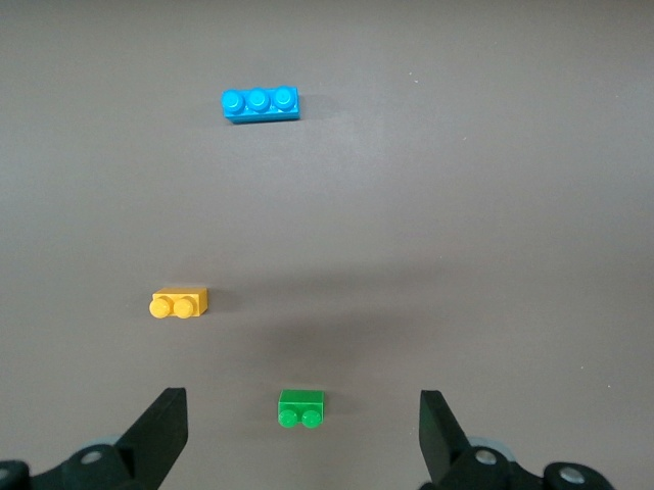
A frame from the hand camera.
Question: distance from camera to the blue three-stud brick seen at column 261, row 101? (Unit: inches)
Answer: 19.2 in.

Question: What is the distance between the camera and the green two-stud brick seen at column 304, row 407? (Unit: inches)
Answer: 21.7 in.

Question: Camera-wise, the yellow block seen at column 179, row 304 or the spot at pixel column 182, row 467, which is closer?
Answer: The yellow block seen at column 179, row 304.

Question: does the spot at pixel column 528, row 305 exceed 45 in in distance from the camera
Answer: No.

